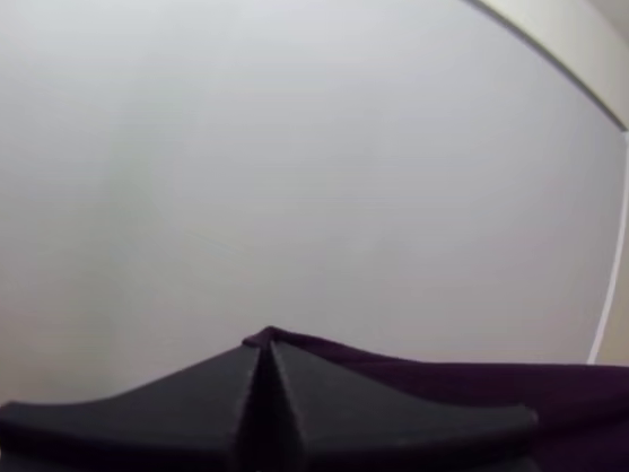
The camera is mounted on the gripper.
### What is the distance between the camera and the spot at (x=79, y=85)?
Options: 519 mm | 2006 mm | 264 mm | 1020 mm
519 mm

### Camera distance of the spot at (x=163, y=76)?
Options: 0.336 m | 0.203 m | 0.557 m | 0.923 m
0.557 m

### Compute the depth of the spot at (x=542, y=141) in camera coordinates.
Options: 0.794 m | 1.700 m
0.794 m

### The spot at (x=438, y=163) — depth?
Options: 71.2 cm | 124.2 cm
71.2 cm

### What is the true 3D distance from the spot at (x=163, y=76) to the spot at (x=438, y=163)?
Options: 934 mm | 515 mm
515 mm

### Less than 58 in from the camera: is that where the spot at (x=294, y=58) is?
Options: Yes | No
Yes

